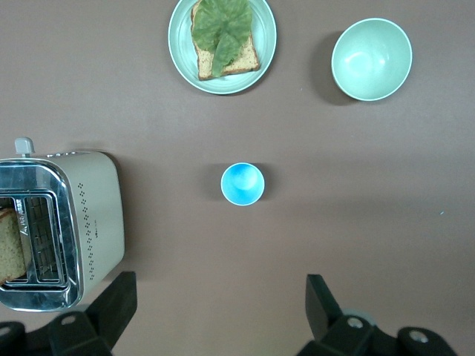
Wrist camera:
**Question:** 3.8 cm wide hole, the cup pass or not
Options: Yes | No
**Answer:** No

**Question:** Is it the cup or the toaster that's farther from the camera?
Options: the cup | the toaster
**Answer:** the cup

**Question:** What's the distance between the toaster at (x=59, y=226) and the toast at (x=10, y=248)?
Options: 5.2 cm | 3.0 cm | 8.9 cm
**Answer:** 8.9 cm

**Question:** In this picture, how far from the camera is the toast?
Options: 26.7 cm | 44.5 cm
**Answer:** 44.5 cm

